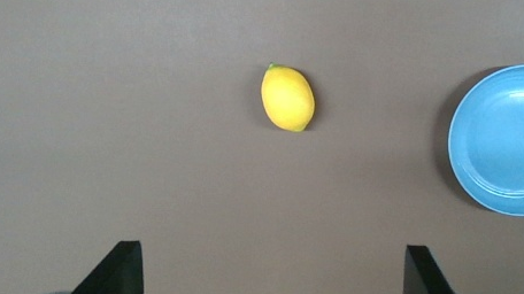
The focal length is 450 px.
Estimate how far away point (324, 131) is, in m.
0.609
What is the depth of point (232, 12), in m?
0.597
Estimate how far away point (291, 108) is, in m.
0.558
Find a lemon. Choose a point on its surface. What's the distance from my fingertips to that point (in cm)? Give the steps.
Where the fingertips would meet: pixel (274, 267), depth ≈ 16.4 cm
Lemon: pixel (287, 94), depth ≈ 55.5 cm
Ahead = object depth - fingertip depth = 55.5 - 16.4 = 39.1 cm
Right of the fingertips ≈ -0.8 cm
Down from the fingertips ≈ -6.8 cm
Straight-line distance = sqrt(ahead^2 + right^2 + down^2) = sqrt(39.1^2 + (-0.8)^2 + (-6.8)^2) = 39.7 cm
